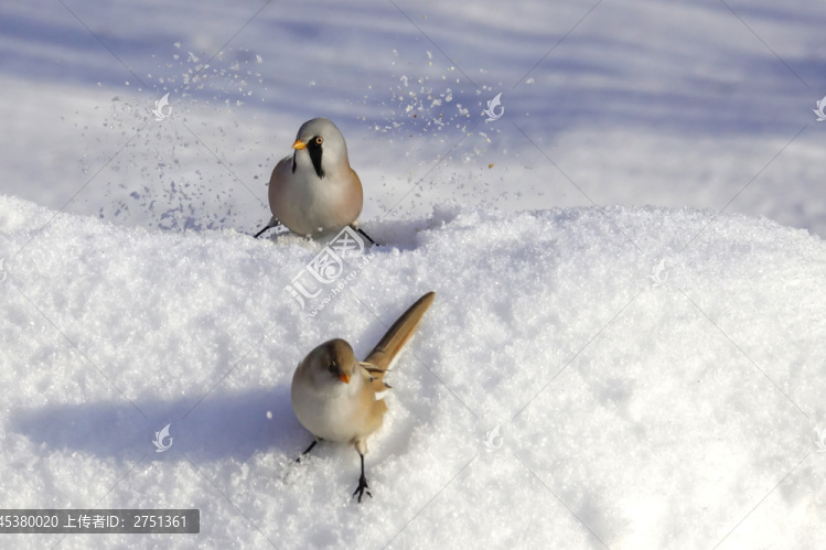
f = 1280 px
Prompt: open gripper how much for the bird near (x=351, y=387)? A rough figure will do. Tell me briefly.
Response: The width of the bird near (x=351, y=387) is 6 cm.

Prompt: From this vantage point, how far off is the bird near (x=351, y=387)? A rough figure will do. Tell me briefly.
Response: From the viewpoint of this photo, the bird near (x=351, y=387) is 75 cm away.

